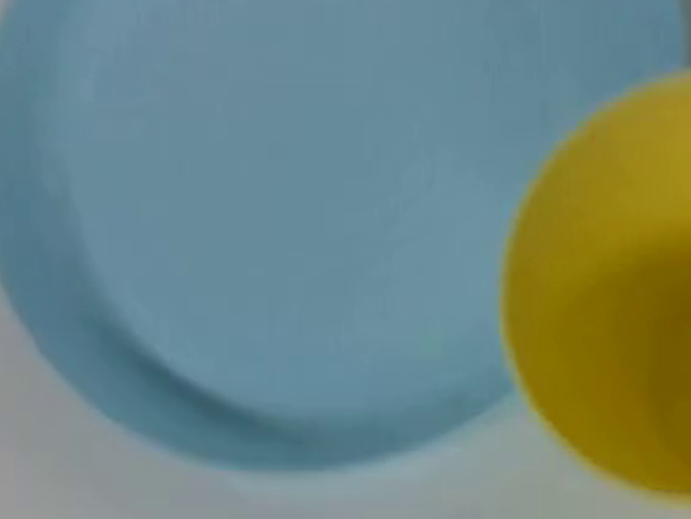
Of the two, the spot at 37,212 and the spot at 483,481, which one is farther back?
a. the spot at 37,212
b. the spot at 483,481
=> a
Compute the norm of the vector from the spot at 161,316 to the spot at 631,224.
a. 206 mm
b. 133 mm
c. 321 mm
=> b
Compute the depth of the spot at 127,517 in camera coordinates.
a. 575 mm
b. 387 mm
c. 852 mm
=> b
Estimate the camera's range to the spot at 287,32.
a. 407 mm
b. 247 mm
=> a
Tell which is farther away: the spot at 161,316 or the spot at 631,224.
a. the spot at 631,224
b. the spot at 161,316
=> b
